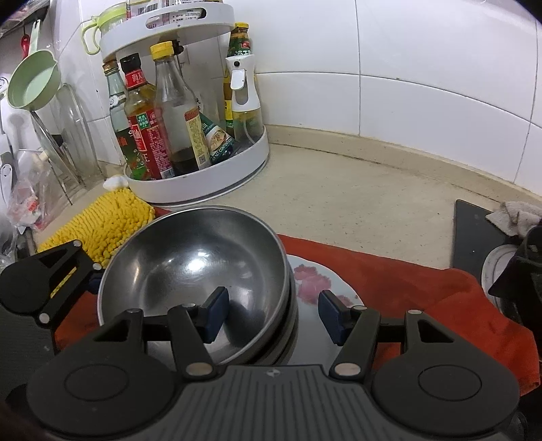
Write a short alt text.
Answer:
A robot gripper at a tilted bowl on a kitchen counter.
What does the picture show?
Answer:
A black gripper is at a dark grey bowl tilted on its side on a kitchen counter, with a red cloth beneath and bottles on a white rack behind.
I need the actual distance from the red cloth at pixel [406, 281] to the surface at [445, 65], not the on-screen one. Answer in a sentence.
Answer:
Between the red cloth at pixel [406, 281] and the surface at [445, 65], the distance is 35.4 centimeters.
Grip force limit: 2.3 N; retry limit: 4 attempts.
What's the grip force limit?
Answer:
2.3 N
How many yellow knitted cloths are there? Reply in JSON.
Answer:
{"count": 1}
I need to know if the white tiled wall at pixel [406, 68] is closer than 50 centimeters to the camera. (yes/no)
Answer:
yes
